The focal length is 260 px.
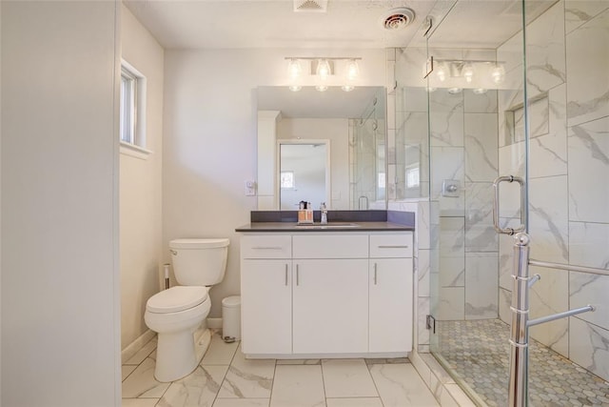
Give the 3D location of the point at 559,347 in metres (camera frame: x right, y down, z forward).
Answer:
(1.50, 0.85, 1.51)

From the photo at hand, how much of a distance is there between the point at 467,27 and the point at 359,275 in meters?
1.87

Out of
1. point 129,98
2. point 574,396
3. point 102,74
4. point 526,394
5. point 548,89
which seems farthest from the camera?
point 129,98

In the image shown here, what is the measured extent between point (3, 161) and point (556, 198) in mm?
2320

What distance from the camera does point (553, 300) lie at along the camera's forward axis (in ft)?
5.02

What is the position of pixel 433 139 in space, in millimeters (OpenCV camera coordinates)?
(918, -454, 1827)

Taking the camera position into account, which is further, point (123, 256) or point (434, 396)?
point (123, 256)

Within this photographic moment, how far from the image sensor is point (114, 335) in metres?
0.66

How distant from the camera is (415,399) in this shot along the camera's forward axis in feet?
4.51

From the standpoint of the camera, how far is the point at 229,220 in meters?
2.19

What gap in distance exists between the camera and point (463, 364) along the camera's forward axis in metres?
1.47

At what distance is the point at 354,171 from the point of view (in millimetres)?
2230

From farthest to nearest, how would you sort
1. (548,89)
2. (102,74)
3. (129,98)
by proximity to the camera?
1. (129,98)
2. (548,89)
3. (102,74)

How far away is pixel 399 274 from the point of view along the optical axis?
166 centimetres

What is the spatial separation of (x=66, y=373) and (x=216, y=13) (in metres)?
2.10

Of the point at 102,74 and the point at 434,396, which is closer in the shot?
the point at 102,74

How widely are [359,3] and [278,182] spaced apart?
137 cm

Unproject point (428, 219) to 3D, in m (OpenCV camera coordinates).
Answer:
(0.80, 0.10, 1.66)

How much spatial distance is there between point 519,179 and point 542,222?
0.52m

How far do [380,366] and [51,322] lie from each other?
1718mm

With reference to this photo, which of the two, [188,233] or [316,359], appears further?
[188,233]

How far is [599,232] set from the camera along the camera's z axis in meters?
1.39

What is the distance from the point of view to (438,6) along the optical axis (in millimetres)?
1724
